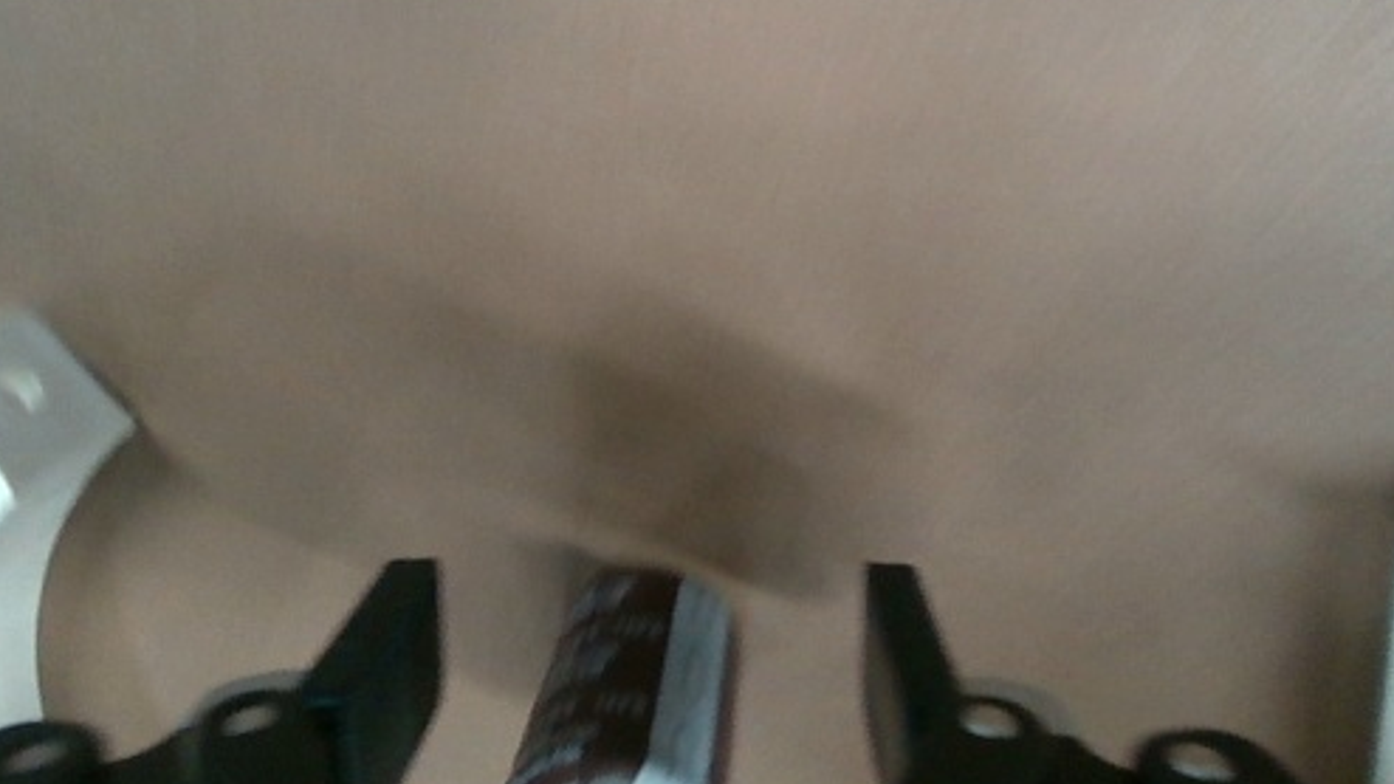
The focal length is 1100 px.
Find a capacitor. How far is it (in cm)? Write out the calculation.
Pixel: (627, 751)
Opposite edges: (527, 730), (729, 747)
Apparent span = √((729 - 527)² + (747 - 730)²) = 203 px
True span ≈ 2.8 cm
Depth = focal length · true span / apparent span = 1100 · 2.8 / 203 = 15.2 cm
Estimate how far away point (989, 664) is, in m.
0.174
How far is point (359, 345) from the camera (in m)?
0.169
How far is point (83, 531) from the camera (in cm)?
18.3
